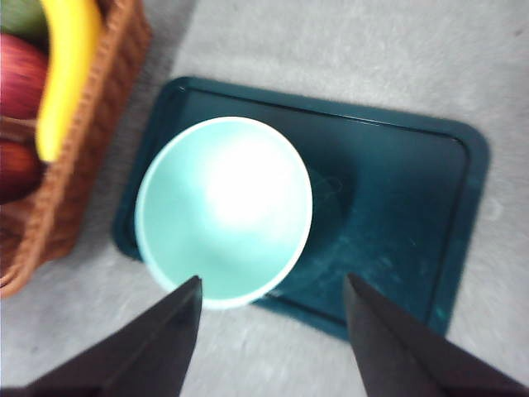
[request] What is the lateral distance, with direction, from the gripper tips to the dark tray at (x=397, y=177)?
Options: right by 8.8 centimeters | left by 8.8 centimeters
[reply] right by 8.8 centimeters
[request] How much farther forward along the gripper's axis is the teal bowl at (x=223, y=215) than the fingertips?
Options: 16.7 centimeters | 38.3 centimeters | 25.3 centimeters | 58.1 centimeters
[reply] 16.7 centimeters
[request] I need the approach-axis distance from the fingertips to the dark tray.
Options: 14.5 centimeters | 6.8 centimeters
[reply] 14.5 centimeters
[request] Checking alignment with the teal bowl: does the arm go left or right?
Options: right | left
[reply] left
